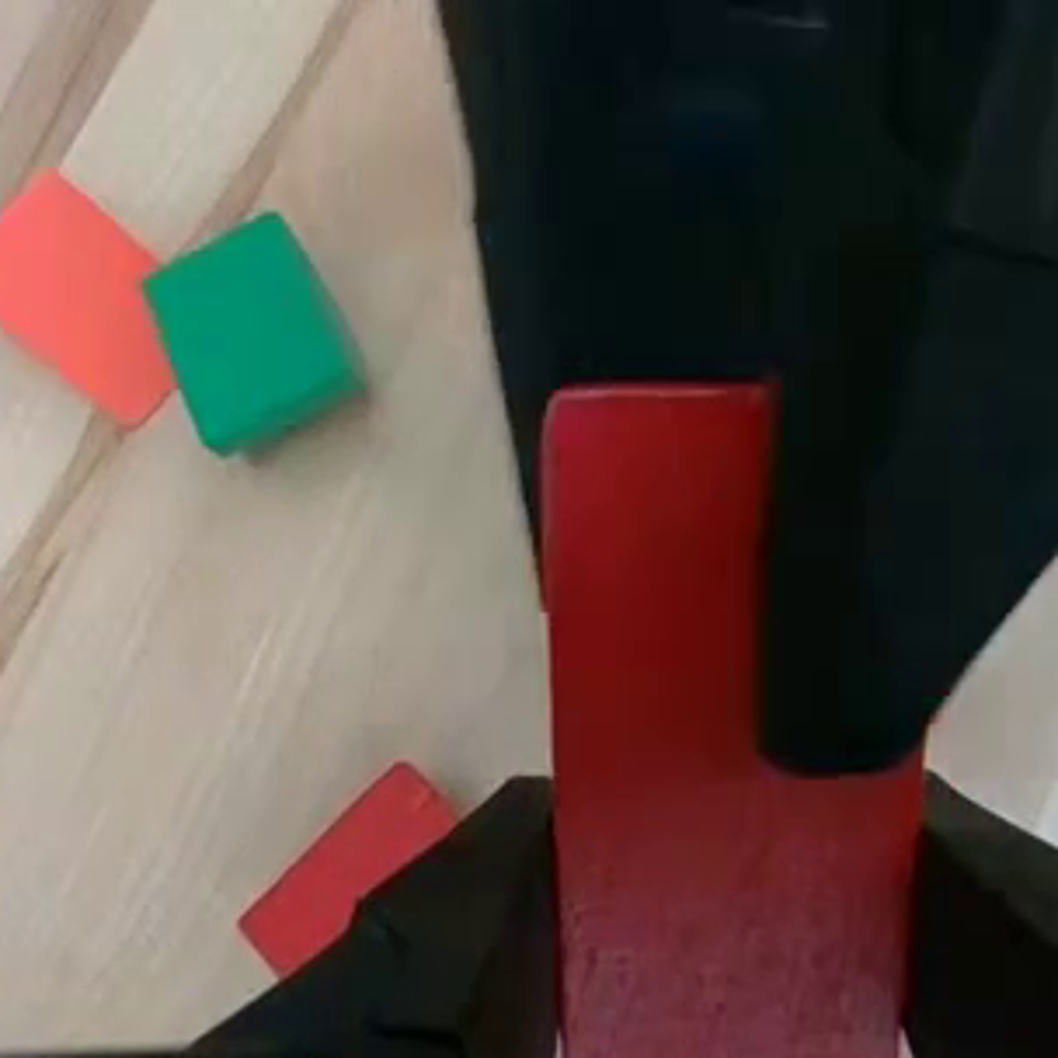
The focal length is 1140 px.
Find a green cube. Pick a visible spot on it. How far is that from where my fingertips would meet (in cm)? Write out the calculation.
Where the fingertips would meet: at (737, 824), depth ≈ 10.9 cm
Green cube: at (248, 318), depth ≈ 20.4 cm
Ahead = object depth − fingertip depth = 20.4 − 10.9 = 9.5 cm
Right of the fingertips ≈ -7.9 cm
Down from the fingertips ≈ -7.5 cm
Straight-line distance = √(ahead² + right² + down²) = √(9.5² + (-7.9)² + (-7.5)²) = 14.5 cm
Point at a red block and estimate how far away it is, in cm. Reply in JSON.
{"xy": [729, 864], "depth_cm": 9.2}
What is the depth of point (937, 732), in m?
0.192
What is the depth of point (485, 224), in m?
0.090
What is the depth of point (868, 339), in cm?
6.1
